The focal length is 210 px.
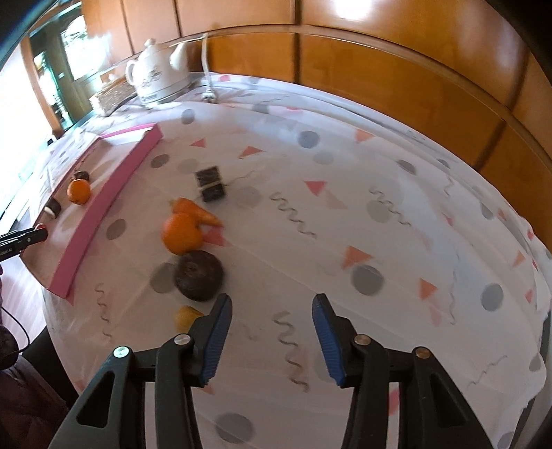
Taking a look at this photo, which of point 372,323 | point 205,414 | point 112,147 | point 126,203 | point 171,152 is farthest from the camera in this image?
point 112,147

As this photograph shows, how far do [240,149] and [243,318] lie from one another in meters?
0.216

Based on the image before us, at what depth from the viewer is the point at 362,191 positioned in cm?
23.6

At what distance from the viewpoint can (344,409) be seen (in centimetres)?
11.1

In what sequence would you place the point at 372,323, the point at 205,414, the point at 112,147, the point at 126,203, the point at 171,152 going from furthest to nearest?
the point at 112,147, the point at 171,152, the point at 126,203, the point at 372,323, the point at 205,414

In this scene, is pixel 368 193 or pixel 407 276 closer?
pixel 407 276

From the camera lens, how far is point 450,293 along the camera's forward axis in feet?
0.523

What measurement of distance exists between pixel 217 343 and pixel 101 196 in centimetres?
24.7

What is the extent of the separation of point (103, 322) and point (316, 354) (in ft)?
0.659

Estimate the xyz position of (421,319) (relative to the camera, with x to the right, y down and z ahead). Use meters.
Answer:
(0.136, 0.084, 0.149)

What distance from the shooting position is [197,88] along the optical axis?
1.480 feet

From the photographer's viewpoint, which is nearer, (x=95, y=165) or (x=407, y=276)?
(x=407, y=276)

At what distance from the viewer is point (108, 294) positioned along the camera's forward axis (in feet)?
0.519

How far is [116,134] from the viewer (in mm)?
308

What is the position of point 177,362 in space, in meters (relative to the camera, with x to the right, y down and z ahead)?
(-0.034, 0.047, 0.057)

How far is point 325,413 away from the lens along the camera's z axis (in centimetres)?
11.1

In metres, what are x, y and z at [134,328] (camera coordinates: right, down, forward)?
(-0.127, 0.090, 0.143)

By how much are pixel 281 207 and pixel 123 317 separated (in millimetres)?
194

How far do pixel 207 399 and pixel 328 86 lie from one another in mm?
480

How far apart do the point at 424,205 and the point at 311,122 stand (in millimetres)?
186

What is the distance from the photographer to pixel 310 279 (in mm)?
177

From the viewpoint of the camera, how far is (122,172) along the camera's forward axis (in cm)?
23.5
